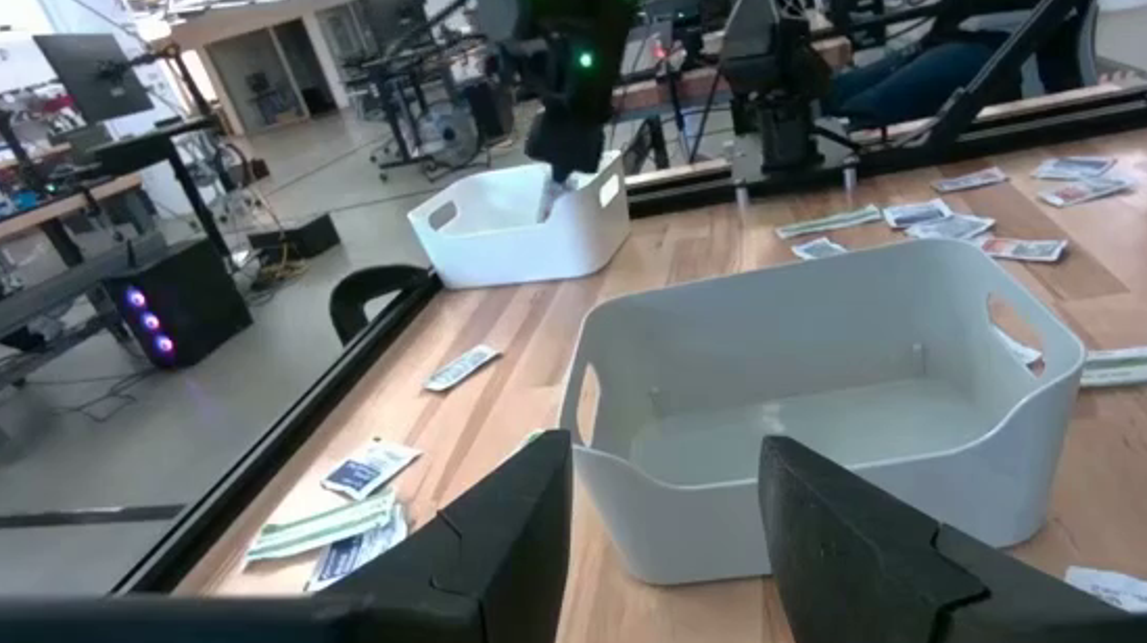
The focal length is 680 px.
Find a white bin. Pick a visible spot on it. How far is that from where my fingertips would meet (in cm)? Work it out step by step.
Where the fingertips would meet: at (680, 473), depth ≈ 11.0 cm
White bin: at (489, 243), depth ≈ 64.3 cm
Forward = object depth − fingertip depth = 64.3 − 11.0 = 53.3 cm
Right of the fingertips ≈ -13.2 cm
Down from the fingertips ≈ -12.5 cm
Total distance = √(forward² + right² + down²) = √(53.3² + (-13.2)² + (-12.5)²) = 56.3 cm
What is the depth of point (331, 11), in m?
4.155
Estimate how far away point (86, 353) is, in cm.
364.8
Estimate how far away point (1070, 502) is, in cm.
28.1
